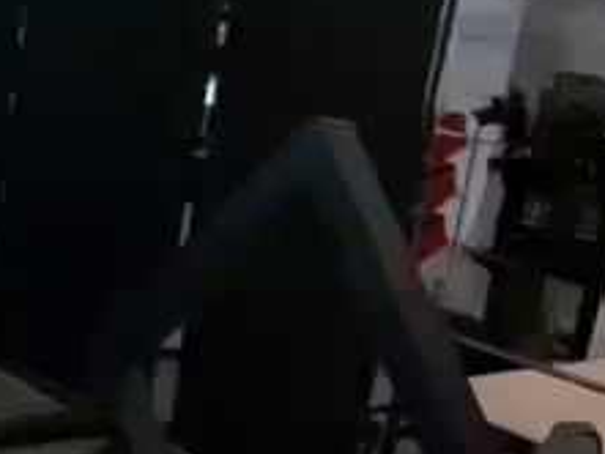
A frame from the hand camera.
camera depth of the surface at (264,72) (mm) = 2204
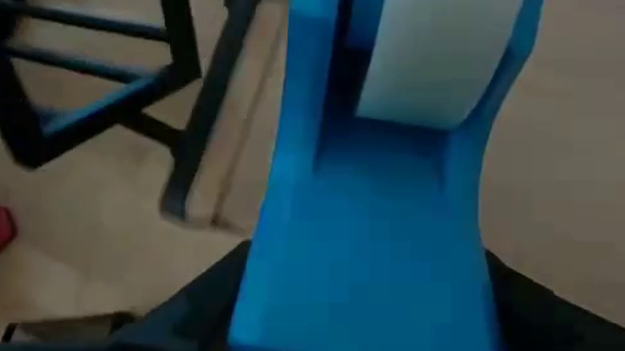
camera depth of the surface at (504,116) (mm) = 288
